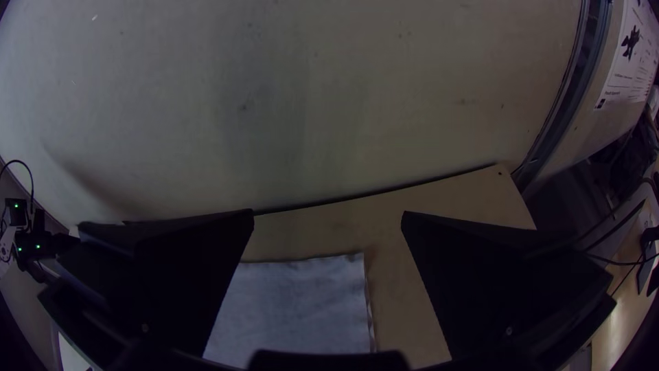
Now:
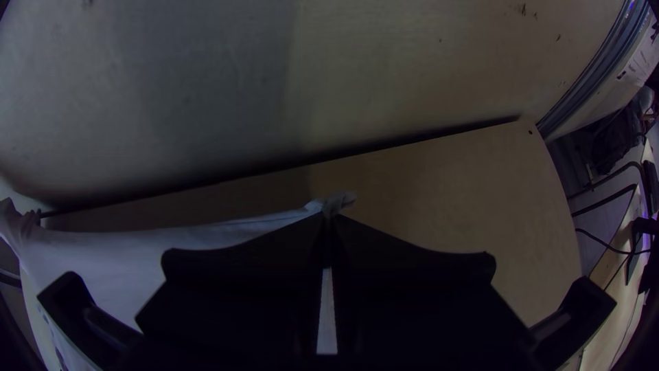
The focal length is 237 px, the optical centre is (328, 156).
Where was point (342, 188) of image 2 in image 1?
[367, 212]
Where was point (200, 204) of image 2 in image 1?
[281, 220]
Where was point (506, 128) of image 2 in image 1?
[478, 173]
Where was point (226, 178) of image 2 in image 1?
[297, 208]
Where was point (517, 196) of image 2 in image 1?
[483, 216]
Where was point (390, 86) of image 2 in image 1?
[390, 155]
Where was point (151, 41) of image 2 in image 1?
[279, 133]
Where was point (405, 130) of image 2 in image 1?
[405, 180]
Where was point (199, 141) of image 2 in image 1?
[288, 183]
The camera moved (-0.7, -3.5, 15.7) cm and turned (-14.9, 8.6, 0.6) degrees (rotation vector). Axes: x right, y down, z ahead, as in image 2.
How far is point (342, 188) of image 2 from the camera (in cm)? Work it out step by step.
Match in image 1: (367, 212)
Lens distortion: small
Without the rotation = (367, 212) rotated by (14.9, -8.6, -0.6) degrees = (331, 149)
Shift in y = 149 − 188 = -39 px
Pixels from centre = 149 − 156 = -7 px
Depth = (focal length × move down − pixels from centre × move ahead) ÷ shift = (237 × (-3.5) − (-7) × 15.7) ÷ (-39) = (-829.5 − (-109.9)) ÷ (-39) = -719.6 ÷ (-39) = 18.5 cm
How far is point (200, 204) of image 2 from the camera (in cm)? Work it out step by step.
Match in image 1: (281, 220)
Lens distortion: too large to triangulate
Depth ≈ 18.9 cm
